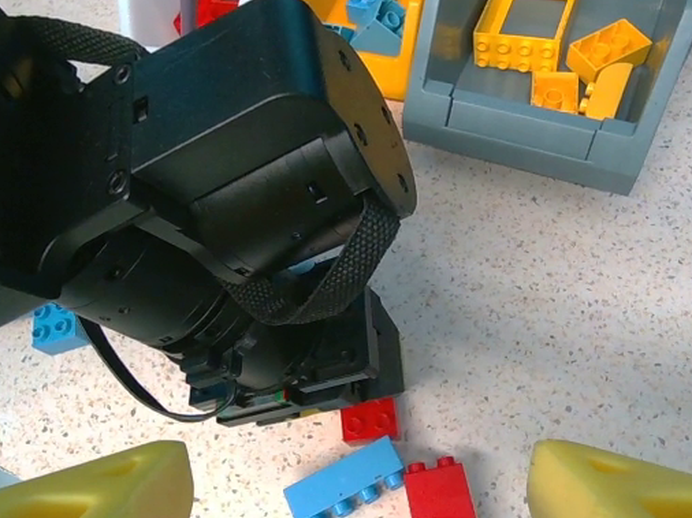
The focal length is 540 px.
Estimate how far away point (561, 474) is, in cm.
8.0
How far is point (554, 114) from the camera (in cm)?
32.9
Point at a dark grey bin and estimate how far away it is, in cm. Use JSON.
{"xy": [468, 110], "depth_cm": 34.5}
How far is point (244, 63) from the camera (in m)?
0.125
